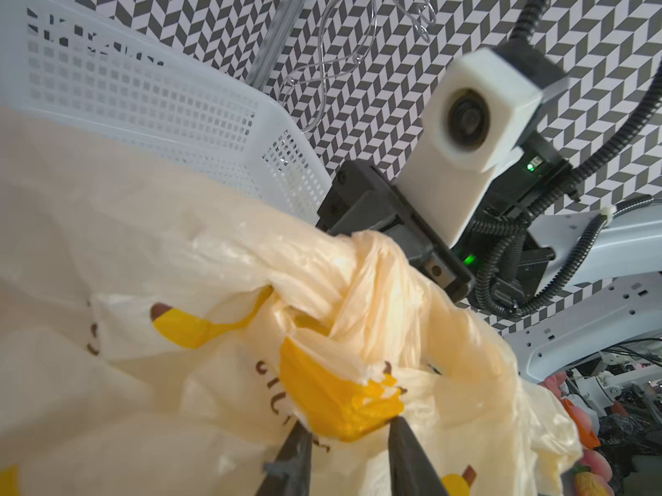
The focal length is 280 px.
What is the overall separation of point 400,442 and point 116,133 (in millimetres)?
459

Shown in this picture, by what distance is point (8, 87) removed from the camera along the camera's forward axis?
282 millimetres

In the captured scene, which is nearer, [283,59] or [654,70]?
[654,70]

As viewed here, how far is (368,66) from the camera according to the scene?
632mm

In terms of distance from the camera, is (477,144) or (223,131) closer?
(477,144)

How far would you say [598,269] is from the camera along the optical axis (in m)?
0.258

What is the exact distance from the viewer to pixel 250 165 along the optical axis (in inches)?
20.22

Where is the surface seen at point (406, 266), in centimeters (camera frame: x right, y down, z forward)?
(3.2, 0.8, 11.6)

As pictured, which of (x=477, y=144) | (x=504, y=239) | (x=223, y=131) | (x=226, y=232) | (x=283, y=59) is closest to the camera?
(x=226, y=232)

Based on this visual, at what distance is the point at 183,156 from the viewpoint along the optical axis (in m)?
0.428

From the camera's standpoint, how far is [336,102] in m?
0.683

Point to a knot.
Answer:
(345, 300)

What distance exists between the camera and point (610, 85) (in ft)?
1.612

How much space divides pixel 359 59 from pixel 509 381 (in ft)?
2.253

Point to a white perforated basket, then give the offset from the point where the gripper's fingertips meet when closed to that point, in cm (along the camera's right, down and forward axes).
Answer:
(156, 111), offset (-24.1, -23.0, 29.7)

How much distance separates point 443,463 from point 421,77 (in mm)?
658

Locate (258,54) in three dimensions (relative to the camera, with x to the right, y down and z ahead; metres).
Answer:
(-0.168, -0.422, 0.667)

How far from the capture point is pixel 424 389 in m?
0.108

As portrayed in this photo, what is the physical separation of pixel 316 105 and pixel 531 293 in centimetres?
62.5
